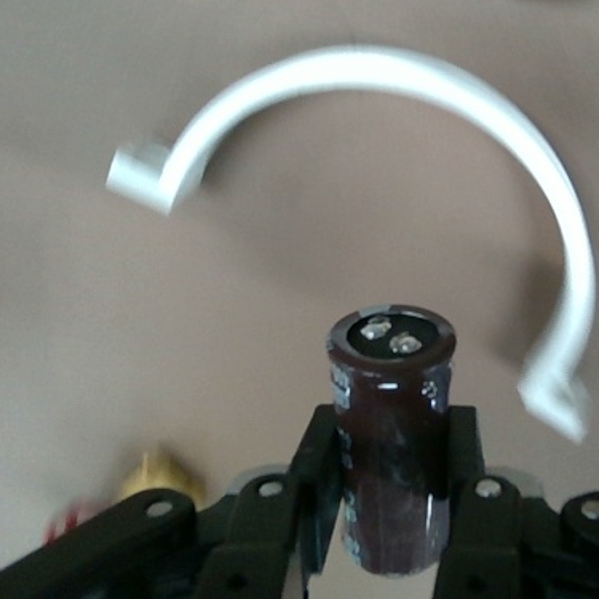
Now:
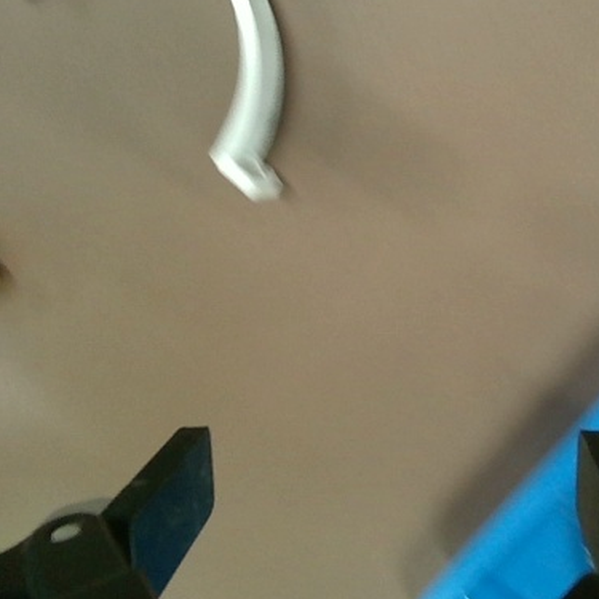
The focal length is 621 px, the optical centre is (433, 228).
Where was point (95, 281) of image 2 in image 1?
hidden
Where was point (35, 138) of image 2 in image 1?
[241, 355]
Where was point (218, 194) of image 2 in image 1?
[493, 402]
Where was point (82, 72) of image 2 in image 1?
[299, 280]
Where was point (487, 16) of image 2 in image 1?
out of view
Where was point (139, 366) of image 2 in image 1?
hidden
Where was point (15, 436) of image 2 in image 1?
out of view
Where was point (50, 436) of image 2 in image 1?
out of view
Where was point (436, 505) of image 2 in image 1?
out of view
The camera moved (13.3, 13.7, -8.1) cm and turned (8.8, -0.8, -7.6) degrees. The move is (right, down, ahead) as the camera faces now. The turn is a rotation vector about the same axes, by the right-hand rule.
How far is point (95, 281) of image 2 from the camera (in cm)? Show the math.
Same point in image 1: hidden, so can't triangulate
Depth ≈ 36.2 cm
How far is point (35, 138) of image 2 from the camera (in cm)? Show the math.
Same point in image 1: (241, 355)
Lens distortion: small
With the camera's turn undone = (241, 355) rotated by (-8.8, 0.8, 7.6) degrees = (221, 430)
Parallax in y = 430 − 138 = 292 px
Pixels from centre = 430 − 228 = 202 px
Depth = (focal length × move down − pixels from centre × move ahead) / parallax = (621 × 13.7 − 202 × (-8.1)) / 292 = (8507.7 − (-1636.2)) / 292 = 10143.9 / 292 = 34.7 cm
